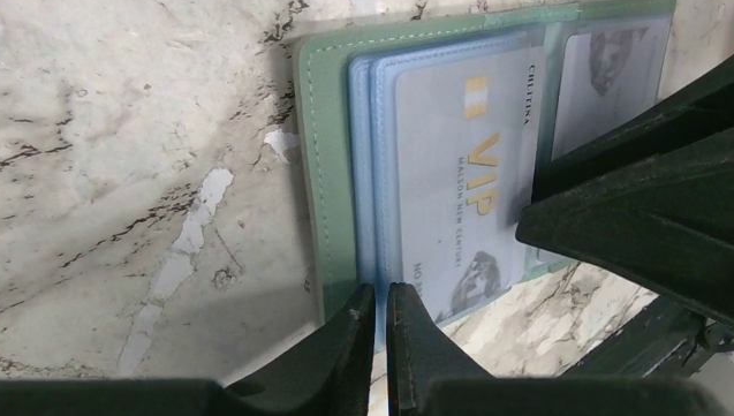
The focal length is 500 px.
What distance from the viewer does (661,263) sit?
14.5 centimetres

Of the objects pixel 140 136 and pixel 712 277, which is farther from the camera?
pixel 712 277

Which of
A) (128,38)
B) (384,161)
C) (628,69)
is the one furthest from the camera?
(628,69)

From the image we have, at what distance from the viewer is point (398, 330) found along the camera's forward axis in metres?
0.10

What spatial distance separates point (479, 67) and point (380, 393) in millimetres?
119

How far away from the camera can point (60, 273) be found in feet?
0.36

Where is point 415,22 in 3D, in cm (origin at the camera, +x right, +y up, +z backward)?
(1.3, 4.8, -13.1)

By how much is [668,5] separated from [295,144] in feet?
0.50

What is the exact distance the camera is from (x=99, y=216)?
0.11 metres

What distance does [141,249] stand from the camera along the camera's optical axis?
11.8 centimetres

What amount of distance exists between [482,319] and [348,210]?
3.67 inches

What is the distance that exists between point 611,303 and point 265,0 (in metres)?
0.23

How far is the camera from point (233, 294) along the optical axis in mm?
135

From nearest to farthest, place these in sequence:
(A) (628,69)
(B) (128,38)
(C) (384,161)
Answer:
(B) (128,38) < (C) (384,161) < (A) (628,69)

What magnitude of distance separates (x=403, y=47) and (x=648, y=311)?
10.07 inches

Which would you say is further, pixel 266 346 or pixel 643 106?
pixel 643 106

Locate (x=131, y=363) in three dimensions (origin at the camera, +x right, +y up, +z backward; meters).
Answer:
(-0.058, -0.039, -0.126)

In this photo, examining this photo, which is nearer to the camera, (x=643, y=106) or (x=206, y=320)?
(x=206, y=320)

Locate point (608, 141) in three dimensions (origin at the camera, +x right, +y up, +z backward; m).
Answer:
(0.076, 0.021, -0.151)

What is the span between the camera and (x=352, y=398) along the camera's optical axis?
0.295 feet

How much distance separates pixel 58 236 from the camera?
0.11 metres

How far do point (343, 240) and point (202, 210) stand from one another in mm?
38

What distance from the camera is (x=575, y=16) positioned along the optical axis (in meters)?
0.16
